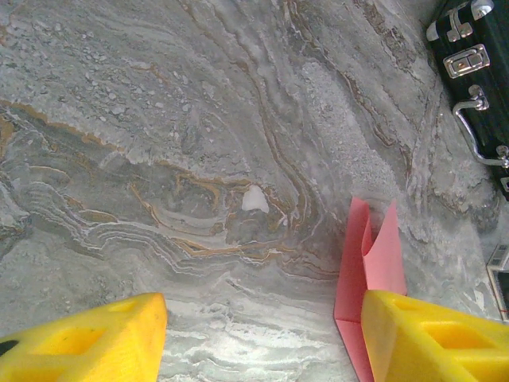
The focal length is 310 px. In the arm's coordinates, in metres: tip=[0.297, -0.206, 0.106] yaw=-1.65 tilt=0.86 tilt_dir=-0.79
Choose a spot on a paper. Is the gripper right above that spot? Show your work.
Paper: pixel (359, 274)
Where the gripper would land: (159, 280)
Gap right in the image ≈ 0.169 m
Gap up in the image ≈ -0.008 m
Image right, in the arm's axes = (cos(yaw), sin(yaw)) = (cos(-1.65), sin(-1.65)) = (-0.079, -0.997)
Image up, in the arm's axes = (-sin(yaw), cos(yaw)) = (0.997, -0.079)
Move = gap right × image right + gap up × image up = 0.169 × (-0.079, -0.997) + (-0.008) × (0.997, -0.079) = (-0.021, -0.168) m
Target = tip + move = (0.297, -0.206) + (-0.021, -0.168) = (0.276, -0.374) m
Distance to move = √((-0.021)² + (-0.168)²) = 0.169 m
Lined up (within 0.02 m)? 0.169 ≥ 0.02, so no
